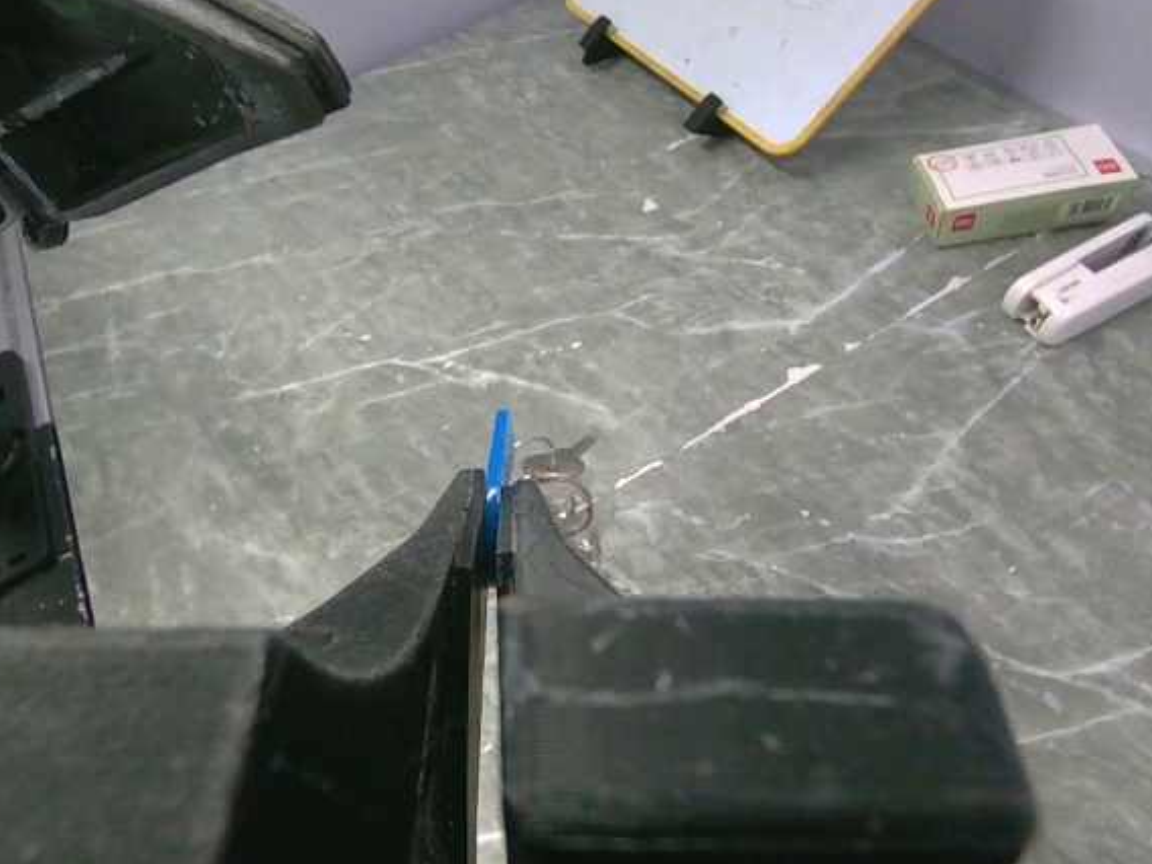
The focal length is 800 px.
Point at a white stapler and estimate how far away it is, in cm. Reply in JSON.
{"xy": [1114, 272], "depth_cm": 44.0}
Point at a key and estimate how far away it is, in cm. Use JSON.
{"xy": [564, 461], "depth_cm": 45.6}
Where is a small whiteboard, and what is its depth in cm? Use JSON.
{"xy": [771, 13], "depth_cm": 57.4}
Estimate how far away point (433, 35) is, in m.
0.779
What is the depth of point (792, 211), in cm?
54.7
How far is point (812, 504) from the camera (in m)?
0.418
